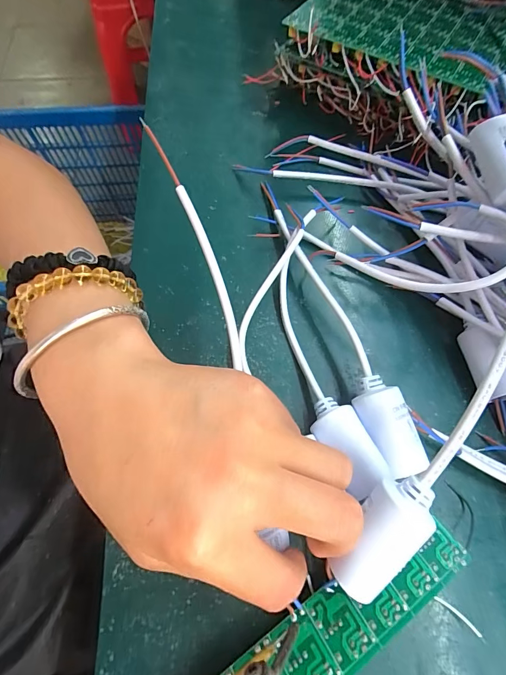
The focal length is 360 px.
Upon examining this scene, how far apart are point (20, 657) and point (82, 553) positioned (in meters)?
0.070

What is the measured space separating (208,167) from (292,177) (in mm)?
71

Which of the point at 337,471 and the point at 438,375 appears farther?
the point at 438,375

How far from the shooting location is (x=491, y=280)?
0.544 ft

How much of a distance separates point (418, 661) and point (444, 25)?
1.380ft

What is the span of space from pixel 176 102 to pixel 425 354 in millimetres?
299

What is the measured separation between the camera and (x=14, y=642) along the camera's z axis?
283mm

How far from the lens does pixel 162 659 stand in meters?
0.169

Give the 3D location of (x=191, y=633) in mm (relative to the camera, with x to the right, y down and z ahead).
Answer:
(-28, 136, 172)

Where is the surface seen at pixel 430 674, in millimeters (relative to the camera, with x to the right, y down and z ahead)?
(81, 153, 165)

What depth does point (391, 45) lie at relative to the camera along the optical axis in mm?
253

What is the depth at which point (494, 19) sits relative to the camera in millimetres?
265

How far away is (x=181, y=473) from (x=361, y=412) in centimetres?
10.5

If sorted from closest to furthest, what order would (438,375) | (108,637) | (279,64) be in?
(108,637), (438,375), (279,64)

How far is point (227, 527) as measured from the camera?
116mm

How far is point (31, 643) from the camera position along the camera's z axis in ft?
0.941

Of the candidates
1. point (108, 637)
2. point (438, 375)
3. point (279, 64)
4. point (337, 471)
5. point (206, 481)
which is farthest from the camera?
point (279, 64)

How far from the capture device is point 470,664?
16.6 cm

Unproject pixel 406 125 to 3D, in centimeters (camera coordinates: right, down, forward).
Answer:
(12.8, -17.7, 28.4)

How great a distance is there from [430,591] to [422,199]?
239 mm

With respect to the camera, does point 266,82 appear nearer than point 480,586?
No

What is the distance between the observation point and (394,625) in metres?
0.159

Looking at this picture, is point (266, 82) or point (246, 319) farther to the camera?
point (266, 82)
